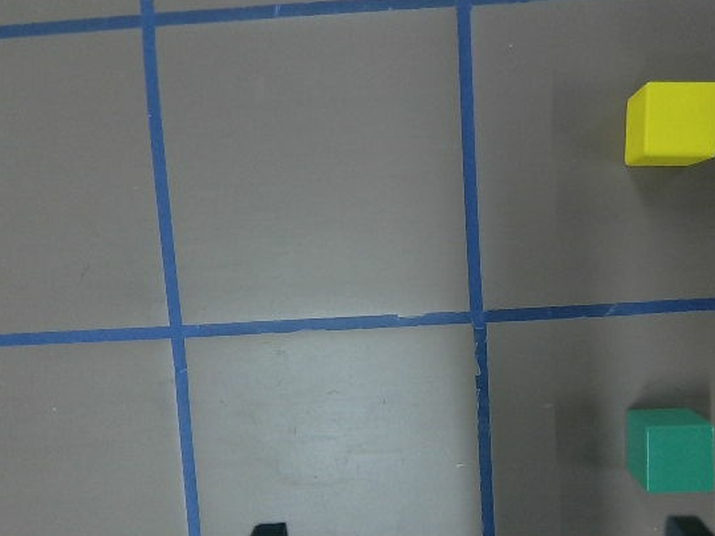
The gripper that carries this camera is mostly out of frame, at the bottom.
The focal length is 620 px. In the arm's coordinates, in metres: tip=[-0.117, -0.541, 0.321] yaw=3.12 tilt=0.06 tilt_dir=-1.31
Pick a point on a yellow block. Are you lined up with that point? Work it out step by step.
Yellow block: pixel (673, 122)
Spot straight below the gripper: (450, 364)
Gap right in the picture ≈ 0.152 m
Gap up in the picture ≈ 0.170 m
Picture right, in the arm's axes = (cos(yaw), sin(yaw)) = (cos(3.12), sin(3.12)) = (-1.000, 0.022)
Picture up, in the arm's axes = (-sin(yaw), cos(yaw)) = (-0.022, -1.000)
Move = gap right × picture right + gap up × picture up = 0.152 × (-1.000, 0.022) + 0.170 × (-0.022, -1.000) = (-0.156, -0.167) m
New position = tip + move = (-0.117, -0.541) + (-0.156, -0.167) = (-0.273, -0.708) m
Length of the move = √((-0.156)² + (-0.167)²) = 0.229 m
Lined up (within 0.02 m)? 0.229 ≥ 0.02, so no
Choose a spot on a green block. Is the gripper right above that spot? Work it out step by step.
Green block: pixel (671, 450)
Spot straight below the gripper: (450, 364)
Gap right in the picture ≈ 0.155 m
Gap up in the picture ≈ -0.058 m
Picture right, in the arm's axes = (cos(yaw), sin(yaw)) = (cos(3.12), sin(3.12)) = (-1.000, 0.022)
Picture up, in the arm's axes = (-sin(yaw), cos(yaw)) = (-0.022, -1.000)
Move = gap right × picture right + gap up × picture up = 0.155 × (-1.000, 0.022) + (-0.058) × (-0.022, -1.000) = (-0.154, 0.061) m
New position = tip + move = (-0.117, -0.541) + (-0.154, 0.061) = (-0.271, -0.480) m
Length of the move = √((-0.154)² + 0.061²) = 0.166 m
Lined up (within 0.02 m)? 0.166 ≥ 0.02, so no
